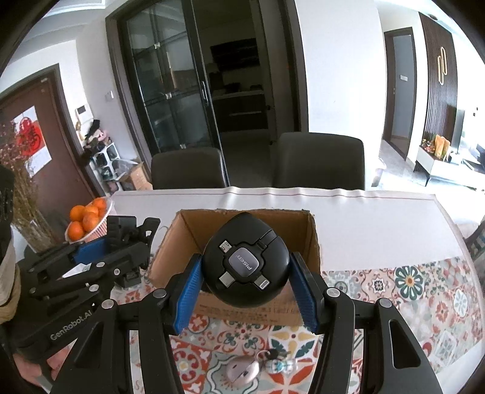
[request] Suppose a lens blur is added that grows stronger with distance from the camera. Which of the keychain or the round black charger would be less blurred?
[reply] The round black charger
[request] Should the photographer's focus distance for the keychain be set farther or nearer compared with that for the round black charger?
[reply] Farther
